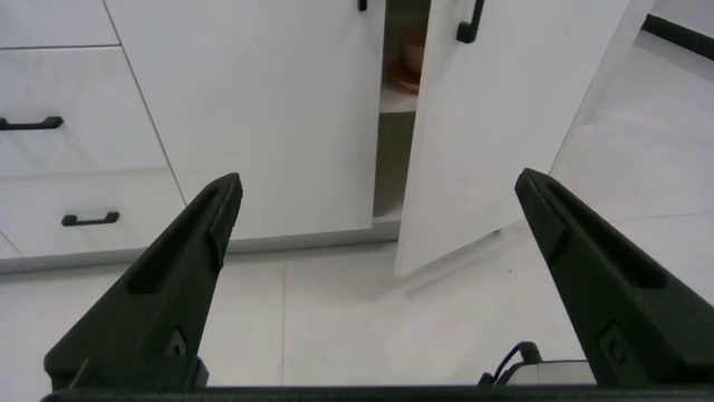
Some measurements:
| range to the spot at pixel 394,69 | 74 cm |
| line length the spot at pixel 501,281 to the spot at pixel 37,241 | 103 cm |
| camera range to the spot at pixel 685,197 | 111 cm |
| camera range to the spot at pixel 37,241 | 76 cm |
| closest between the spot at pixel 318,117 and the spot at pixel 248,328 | the spot at pixel 318,117 |
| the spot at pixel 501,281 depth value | 86 cm |
